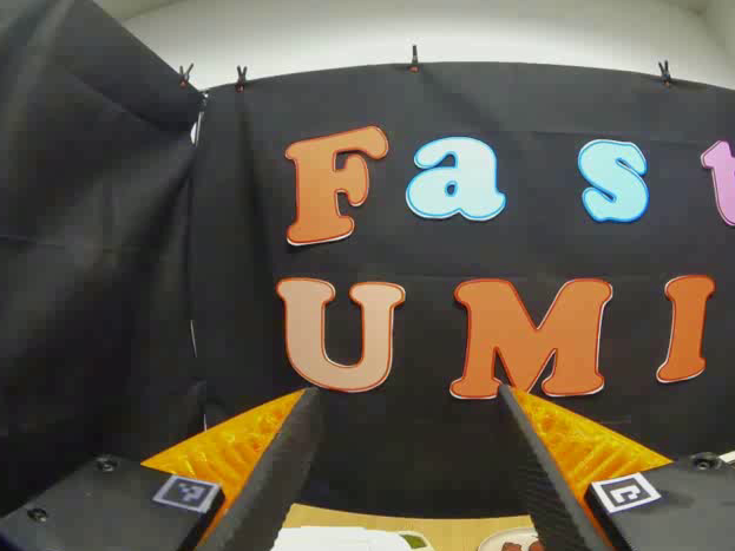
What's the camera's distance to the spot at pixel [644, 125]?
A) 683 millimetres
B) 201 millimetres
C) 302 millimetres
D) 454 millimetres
A
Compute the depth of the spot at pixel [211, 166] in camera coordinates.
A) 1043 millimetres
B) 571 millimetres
A
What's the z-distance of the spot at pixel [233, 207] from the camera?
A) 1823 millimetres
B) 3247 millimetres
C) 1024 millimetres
C
